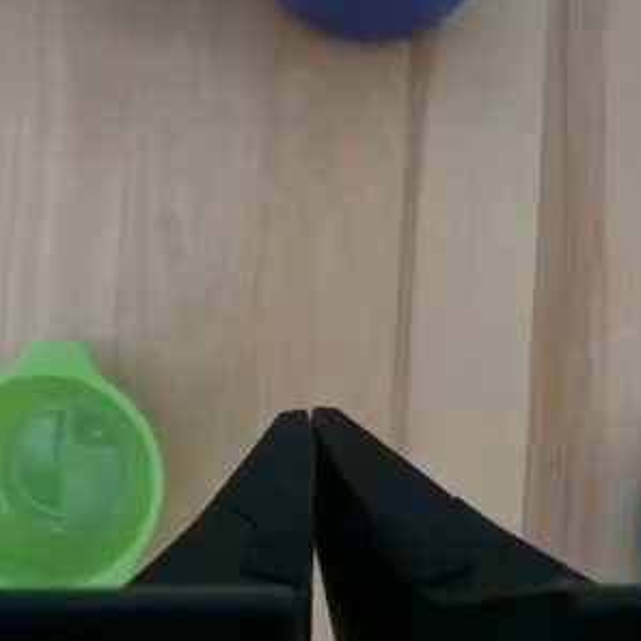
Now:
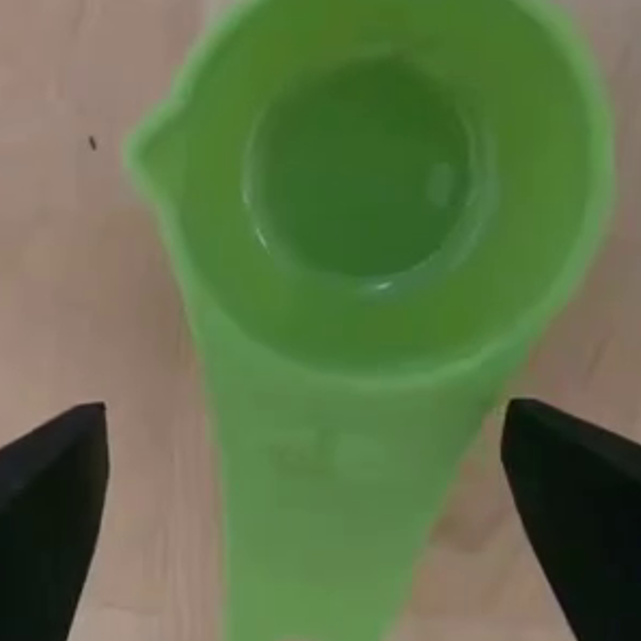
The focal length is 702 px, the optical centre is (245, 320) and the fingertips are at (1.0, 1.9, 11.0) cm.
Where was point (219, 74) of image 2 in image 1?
out of view
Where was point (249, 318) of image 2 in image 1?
out of view
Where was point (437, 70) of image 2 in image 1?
[97, 409]
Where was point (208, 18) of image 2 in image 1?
out of view
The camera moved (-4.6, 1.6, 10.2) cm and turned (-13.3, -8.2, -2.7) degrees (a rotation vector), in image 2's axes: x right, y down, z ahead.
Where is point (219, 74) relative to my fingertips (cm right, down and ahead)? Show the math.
Same point in image 1: out of view, so can't triangulate
Depth ≈ 10.5 cm
Right of the camera = (x - centre x) × depth / focal length = (219 - 245) × 10.5 / 702 = -0.4 cm
Down from the camera = (y - centre y) × depth / focal length = (74 - 320) × 10.5 / 702 = -3.7 cm
Offset = (right, down, depth) - fingertips = (-0.4, -3.7, 10.5) - (1.0, 1.9, 11.0) = (-1.4, -5.6, -0.5) cm
Between the fingers? no
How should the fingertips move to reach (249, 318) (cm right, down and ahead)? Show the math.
Same point in image 1: out of view, so can't triangulate
Depth ≈ 11.1 cm
Right of the camera = (x - centre x) × depth / focal length = (249 - 245) × 11.1 / 702 = 0.1 cm
Down from the camera = (y - centre y) × depth / focal length = (318 - 320) × 11.1 / 702 = 0.0 cm
Offset = (right, down, depth) - fingertips = (0.1, 0.0, 11.1) - (1.0, 1.9, 11.0) = (-0.9, -1.9, 0.1) cm
Between the fingers? maybe
